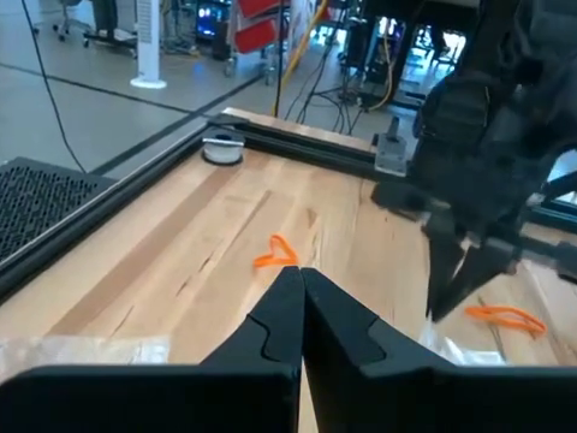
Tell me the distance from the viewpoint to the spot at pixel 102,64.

It's roughly 375 cm from the lens.

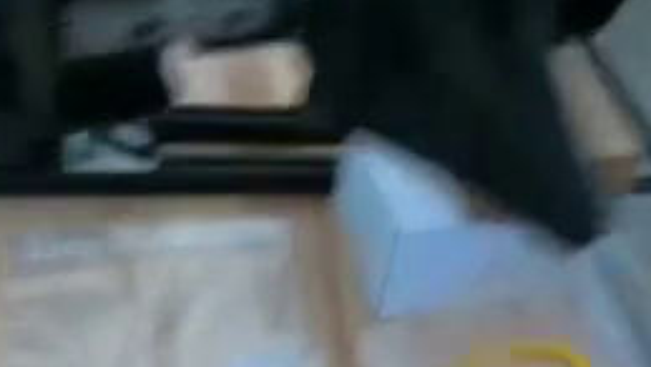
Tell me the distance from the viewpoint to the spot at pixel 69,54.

It's roughly 18 cm from the lens.

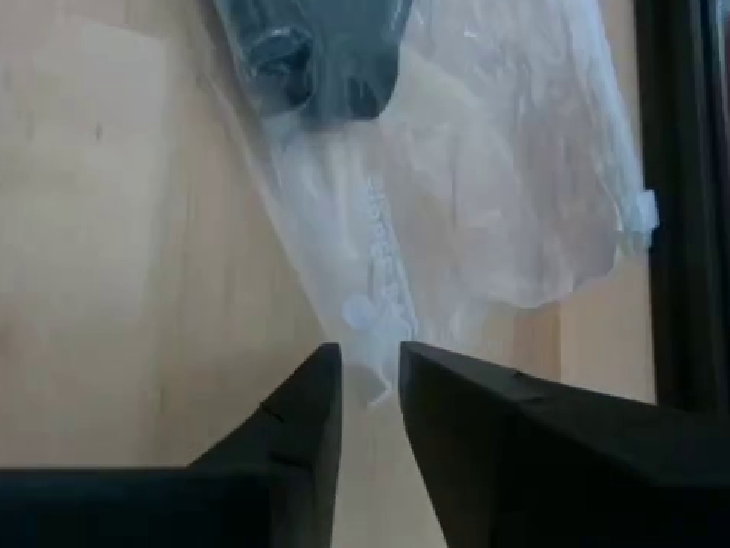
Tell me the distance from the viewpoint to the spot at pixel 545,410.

It's roughly 7 cm from the lens.

